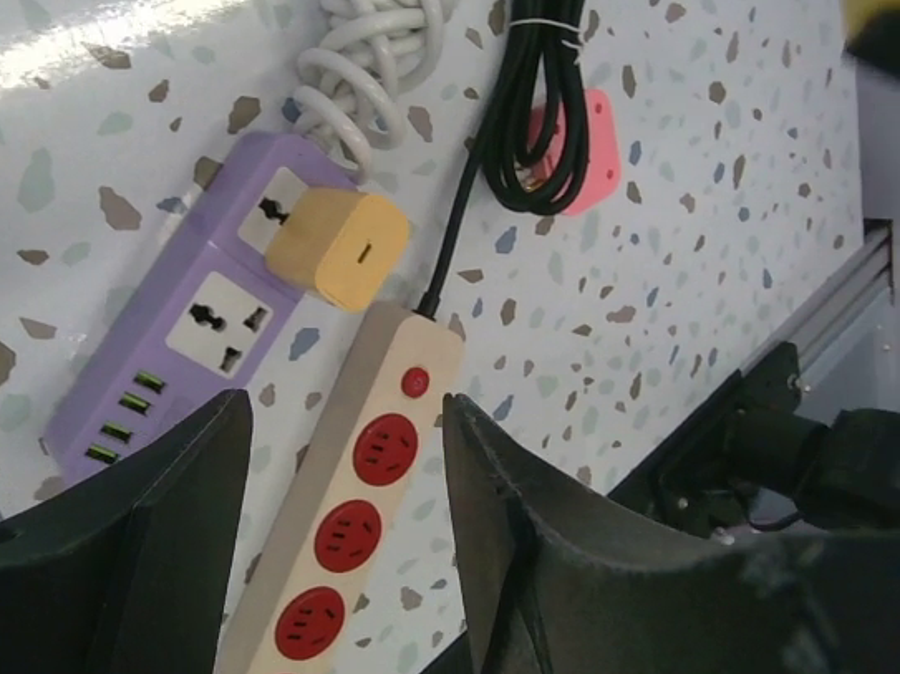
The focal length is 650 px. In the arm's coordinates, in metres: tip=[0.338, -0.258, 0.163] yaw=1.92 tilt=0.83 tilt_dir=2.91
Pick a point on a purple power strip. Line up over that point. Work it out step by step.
Purple power strip: at (201, 322)
Where the gripper would land: (197, 310)
Error right in the image ~ 0.002 m
Error up in the image ~ -0.005 m
Image right, in the arm's axes = (cos(yaw), sin(yaw)) = (cos(1.92), sin(1.92)) = (-0.342, 0.940)
Image up, in the arm's axes = (-sin(yaw), cos(yaw)) = (-0.940, -0.342)
Move = error right * image right + error up * image up = 0.002 * (-0.342, 0.940) + (-0.005) * (-0.940, -0.342) = (0.004, 0.004) m
Target = tip + move = (0.338, -0.258) + (0.004, 0.004) = (0.342, -0.254) m
Length of the move = sqrt(0.004**2 + 0.004**2) = 0.006 m
Lined up to begin with (within 0.02 m)? 0.006 < 0.02, so yes
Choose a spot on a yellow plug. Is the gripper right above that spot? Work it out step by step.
Yellow plug: at (338, 245)
Where the gripper would land: (197, 310)
Error right in the image ~ 0.040 m
Error up in the image ~ 0.027 m
Image right, in the arm's axes = (cos(yaw), sin(yaw)) = (cos(1.92), sin(1.92)) = (-0.342, 0.940)
Image up, in the arm's axes = (-sin(yaw), cos(yaw)) = (-0.940, -0.342)
Move = error right * image right + error up * image up = 0.040 * (-0.342, 0.940) + 0.027 * (-0.940, -0.342) = (-0.039, 0.028) m
Target = tip + move = (0.338, -0.258) + (-0.039, 0.028) = (0.299, -0.230) m
Length of the move = sqrt((-0.039)**2 + 0.028**2) = 0.048 m
Lined up (within 0.02 m)? 0.048 >= 0.02, so no
